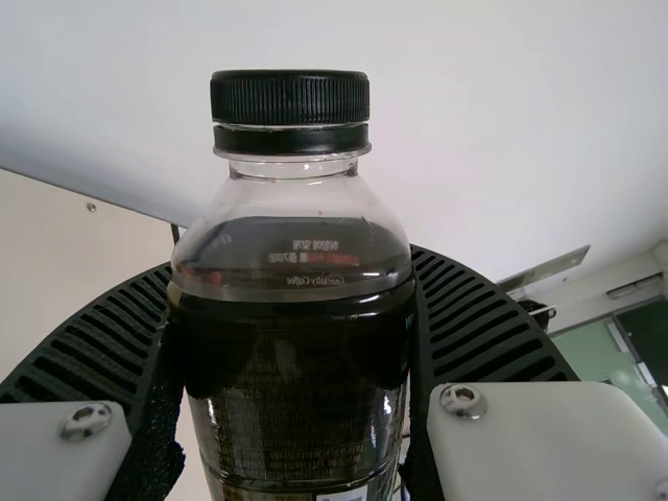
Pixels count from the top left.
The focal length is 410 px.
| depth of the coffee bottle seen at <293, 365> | 3.4 inches |
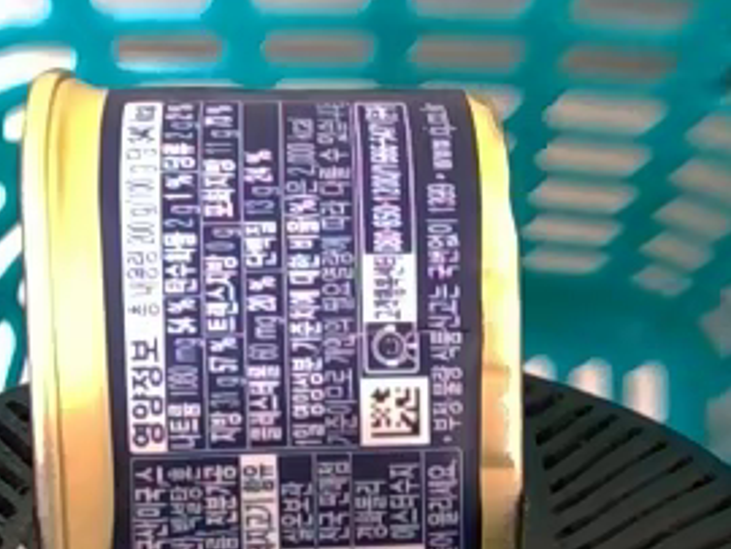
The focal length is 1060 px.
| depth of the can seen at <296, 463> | 4.1 inches |
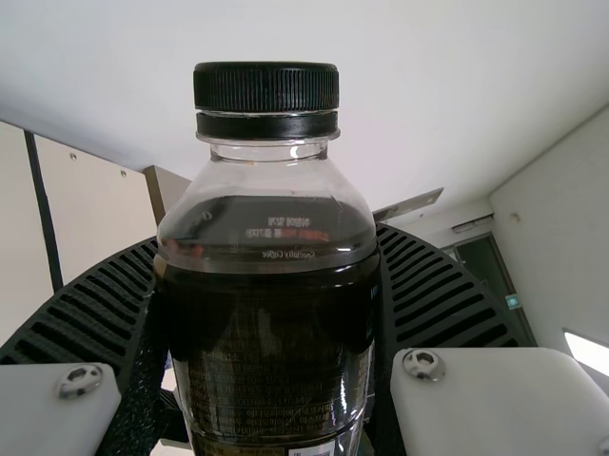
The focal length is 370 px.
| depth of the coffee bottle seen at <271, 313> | 3.4 inches |
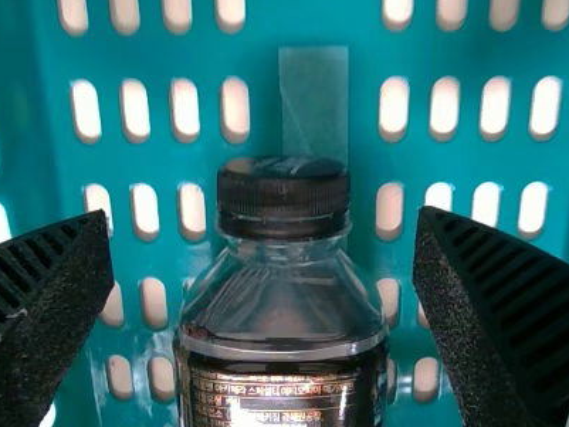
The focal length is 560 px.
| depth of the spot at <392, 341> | 8.9 inches |
